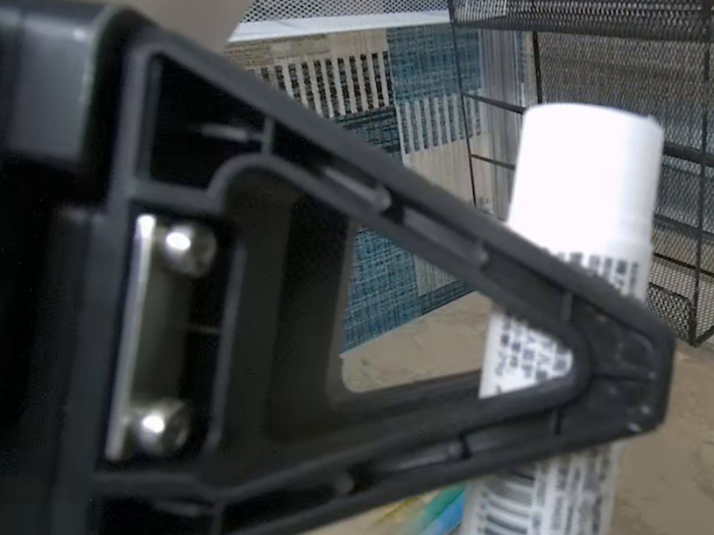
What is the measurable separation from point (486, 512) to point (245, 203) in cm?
5.6

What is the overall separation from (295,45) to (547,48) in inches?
11.64

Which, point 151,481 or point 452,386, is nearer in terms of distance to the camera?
point 151,481

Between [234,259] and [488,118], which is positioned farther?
[488,118]

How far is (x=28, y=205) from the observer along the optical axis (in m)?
0.080

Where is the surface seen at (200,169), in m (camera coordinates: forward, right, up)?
(0.084, -0.019, 0.012)

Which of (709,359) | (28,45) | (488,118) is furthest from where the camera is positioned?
(488,118)

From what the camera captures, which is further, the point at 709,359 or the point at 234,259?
the point at 709,359

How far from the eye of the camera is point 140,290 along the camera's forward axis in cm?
7.9

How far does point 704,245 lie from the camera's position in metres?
0.565

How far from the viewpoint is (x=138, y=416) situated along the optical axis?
0.267 ft

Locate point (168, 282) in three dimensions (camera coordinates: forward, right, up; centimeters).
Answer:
(8.2, -2.2, -0.2)

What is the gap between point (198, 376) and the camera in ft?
0.286

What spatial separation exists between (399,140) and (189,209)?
2.324 feet

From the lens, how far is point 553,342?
8.3 centimetres

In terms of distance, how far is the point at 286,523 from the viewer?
82 mm

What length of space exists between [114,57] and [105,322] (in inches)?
1.13

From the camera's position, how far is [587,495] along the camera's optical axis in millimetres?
85

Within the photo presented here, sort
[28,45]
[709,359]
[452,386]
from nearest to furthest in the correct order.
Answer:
[28,45], [452,386], [709,359]

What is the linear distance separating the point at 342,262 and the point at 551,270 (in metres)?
0.050

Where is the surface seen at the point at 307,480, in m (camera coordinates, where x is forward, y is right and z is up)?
(0.082, -0.005, -0.026)

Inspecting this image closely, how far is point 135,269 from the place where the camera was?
0.079m
